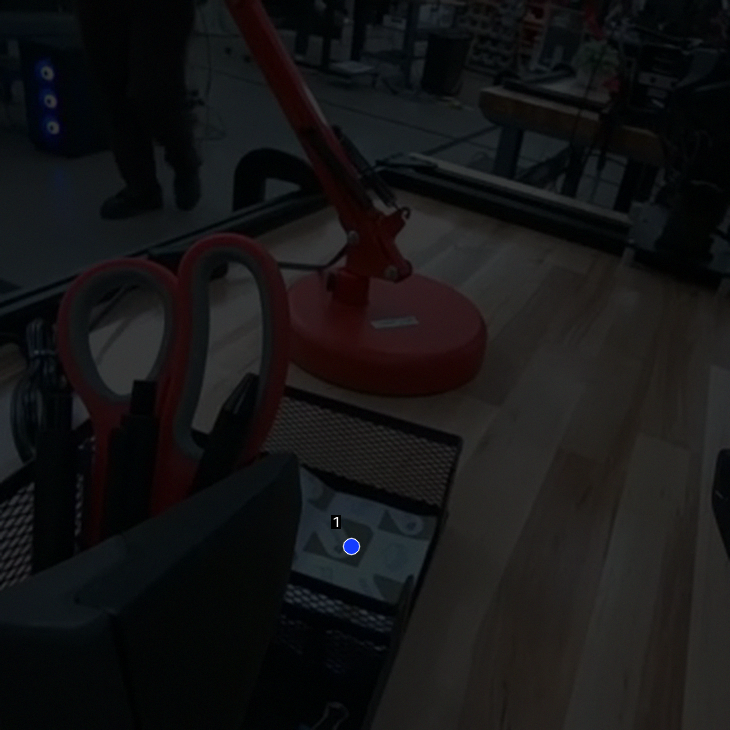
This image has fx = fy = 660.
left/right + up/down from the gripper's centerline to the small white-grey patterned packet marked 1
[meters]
0.059 to the left and 0.118 down
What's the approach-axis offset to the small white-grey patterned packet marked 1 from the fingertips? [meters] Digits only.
0.151
